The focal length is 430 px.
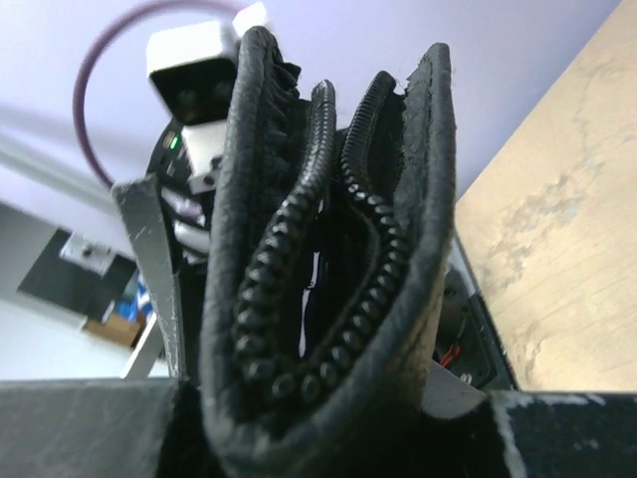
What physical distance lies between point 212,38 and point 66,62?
614mm

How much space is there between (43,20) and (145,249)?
640 millimetres

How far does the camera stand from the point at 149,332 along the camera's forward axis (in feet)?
4.213

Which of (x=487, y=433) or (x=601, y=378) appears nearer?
(x=487, y=433)

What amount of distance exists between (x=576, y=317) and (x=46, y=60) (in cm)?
81.3

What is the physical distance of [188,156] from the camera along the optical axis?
285 mm

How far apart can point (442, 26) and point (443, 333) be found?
433mm

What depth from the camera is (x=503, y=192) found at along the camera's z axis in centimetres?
61.0

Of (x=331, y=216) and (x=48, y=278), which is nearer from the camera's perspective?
(x=331, y=216)

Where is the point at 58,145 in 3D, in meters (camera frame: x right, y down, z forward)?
(-0.452, -0.162, 0.779)

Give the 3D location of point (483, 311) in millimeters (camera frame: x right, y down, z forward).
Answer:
(207, 91, 529)

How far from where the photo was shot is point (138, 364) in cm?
130.6

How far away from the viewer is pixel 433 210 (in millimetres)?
66

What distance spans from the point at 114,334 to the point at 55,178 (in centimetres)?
269.9

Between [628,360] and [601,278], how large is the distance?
0.087 m

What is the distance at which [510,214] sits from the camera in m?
0.572

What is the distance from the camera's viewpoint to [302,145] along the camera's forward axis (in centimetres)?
8.5

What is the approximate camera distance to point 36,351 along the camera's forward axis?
9.728 ft

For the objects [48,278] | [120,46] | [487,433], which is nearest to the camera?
[487,433]

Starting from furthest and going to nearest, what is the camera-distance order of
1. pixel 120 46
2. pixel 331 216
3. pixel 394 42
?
pixel 120 46 → pixel 394 42 → pixel 331 216

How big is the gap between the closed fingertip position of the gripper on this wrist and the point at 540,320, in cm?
37.3

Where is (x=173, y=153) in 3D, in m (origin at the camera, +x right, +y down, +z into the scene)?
(-0.094, -0.056, 0.289)

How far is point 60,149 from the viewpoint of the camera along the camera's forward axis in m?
0.784

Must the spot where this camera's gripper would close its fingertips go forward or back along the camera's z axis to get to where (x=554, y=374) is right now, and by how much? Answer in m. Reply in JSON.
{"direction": "forward", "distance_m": 0.243}

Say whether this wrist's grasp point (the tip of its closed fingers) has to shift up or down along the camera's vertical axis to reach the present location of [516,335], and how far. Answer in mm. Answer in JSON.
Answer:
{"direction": "down", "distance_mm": 78}

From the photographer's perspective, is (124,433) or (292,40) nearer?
(124,433)

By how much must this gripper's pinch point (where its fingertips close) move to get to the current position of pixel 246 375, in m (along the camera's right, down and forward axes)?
(-0.016, -0.012, -0.098)
